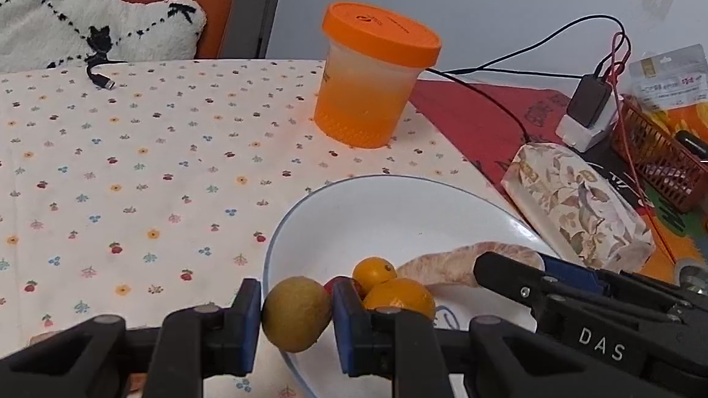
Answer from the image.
To make the yellow-green fruit at pixel (298, 304) as far from the camera as the orange fruit at pixel (403, 293), which way would the yellow-green fruit at pixel (298, 304) need to move, toward the camera or away from the camera?
A. away from the camera
B. toward the camera
-> A.
Would the orange fruit at pixel (403, 293) need a longer hook than the yellow-green fruit at pixel (298, 304) to pull it in to the camera?
A. no
B. yes
-> B.
